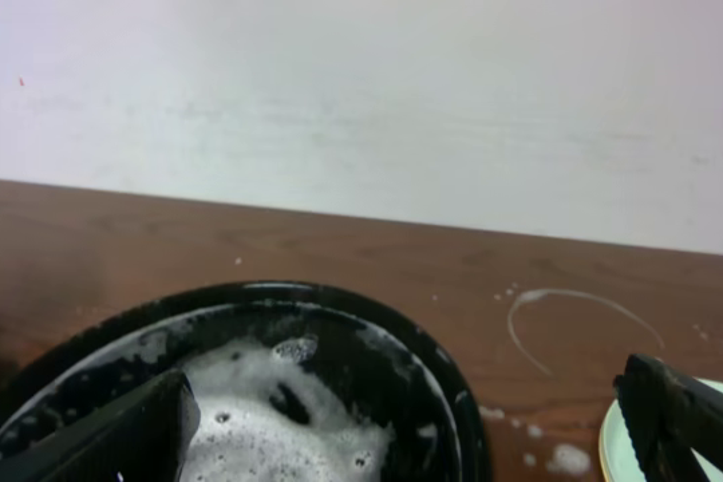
The tray at column 458, row 403 right of the gripper?
Answer: Yes
From the fingertips, how far forward (along the gripper axis) is the tray at column 458, row 403 (cm)? No need to be exact. Write numbers in words.
Answer: Eighteen centimetres
